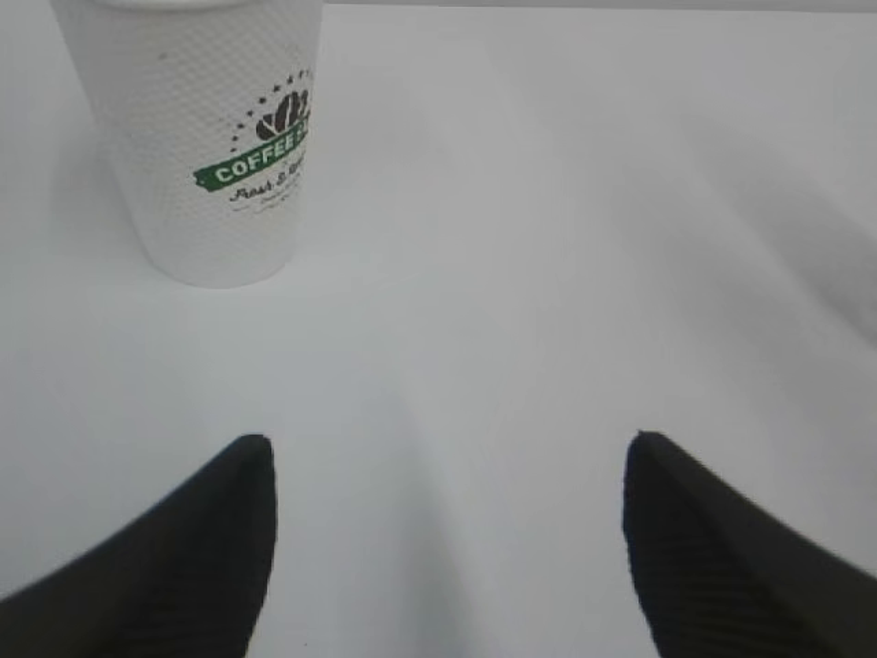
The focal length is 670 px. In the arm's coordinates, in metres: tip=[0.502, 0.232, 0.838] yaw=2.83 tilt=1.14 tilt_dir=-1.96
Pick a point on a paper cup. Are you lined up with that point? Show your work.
Paper cup: at (199, 92)
Where the gripper would land if lowered vertically: (394, 639)
Gap right in the image ≈ -0.070 m
Gap up in the image ≈ 0.107 m
Image right, in the arm's axes = (cos(yaw), sin(yaw)) = (cos(2.83), sin(2.83)) = (-0.952, 0.307)
Image up, in the arm's axes = (-sin(yaw), cos(yaw)) = (-0.307, -0.952)
Move = gap right × image right + gap up × image up = -0.070 × (-0.952, 0.307) + 0.107 × (-0.307, -0.952) = (0.034, -0.123) m
Target = tip + move = (0.502, 0.232) + (0.034, -0.123) = (0.536, 0.109) m
Distance to move = √(0.034² + (-0.123)²) = 0.128 m
Lined up (within 0.02 m)? 0.128 ≥ 0.02, so no
